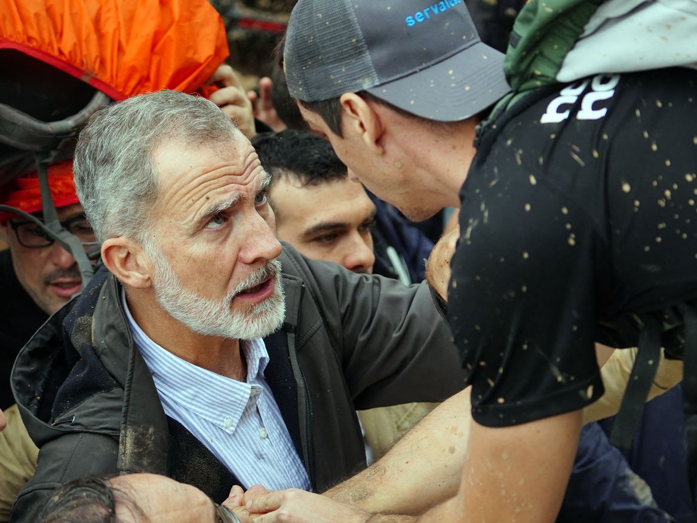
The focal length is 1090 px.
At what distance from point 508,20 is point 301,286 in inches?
116

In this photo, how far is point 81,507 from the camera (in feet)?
6.71

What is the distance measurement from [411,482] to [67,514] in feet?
2.94

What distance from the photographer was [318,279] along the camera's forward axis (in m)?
3.04

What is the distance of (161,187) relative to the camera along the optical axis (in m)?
2.71

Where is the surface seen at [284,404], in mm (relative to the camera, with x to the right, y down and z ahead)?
(-164, 369, 2839)

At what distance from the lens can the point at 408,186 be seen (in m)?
2.22

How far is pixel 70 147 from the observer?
3454 millimetres

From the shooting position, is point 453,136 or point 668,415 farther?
point 668,415

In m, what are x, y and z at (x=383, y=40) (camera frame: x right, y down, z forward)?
(0.07, -0.45, 2.20)

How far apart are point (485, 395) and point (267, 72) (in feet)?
17.8

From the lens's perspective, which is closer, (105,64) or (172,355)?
(172,355)

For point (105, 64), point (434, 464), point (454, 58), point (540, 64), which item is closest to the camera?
point (540, 64)

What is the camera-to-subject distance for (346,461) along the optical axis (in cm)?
290

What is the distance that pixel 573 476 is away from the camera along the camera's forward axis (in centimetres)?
334

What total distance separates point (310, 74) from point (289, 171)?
1.65m

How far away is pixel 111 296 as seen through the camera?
2793 mm

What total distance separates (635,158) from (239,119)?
86.5 inches

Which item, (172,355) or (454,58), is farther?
(172,355)

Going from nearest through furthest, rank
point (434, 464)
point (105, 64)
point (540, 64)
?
point (540, 64), point (434, 464), point (105, 64)

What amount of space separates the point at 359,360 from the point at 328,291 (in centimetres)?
21

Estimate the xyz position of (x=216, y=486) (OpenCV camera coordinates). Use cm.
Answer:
(-32, 54, 267)

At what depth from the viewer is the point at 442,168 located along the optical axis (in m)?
2.15
